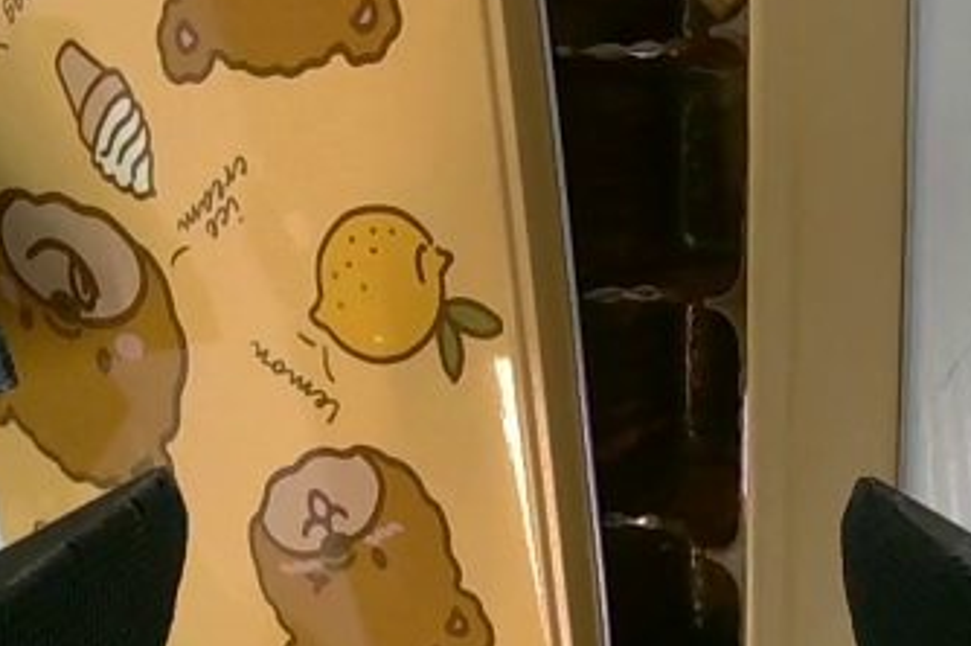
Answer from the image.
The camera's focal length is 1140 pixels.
**How far are you from the gold gridded tin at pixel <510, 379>? Measure from the fingertips. (in m) Answer in JSON.**
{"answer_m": 0.042}

**how far away is the lid at pixel <225, 74> from the camera in this shot
(in m) Answer in JSON.**
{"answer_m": 0.208}

**What is the lateral distance, with direction, from the gripper tips to the lid at pixel <225, 74>? (in m) Answer in JSON. Use signs: + is right.**
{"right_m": -0.054}

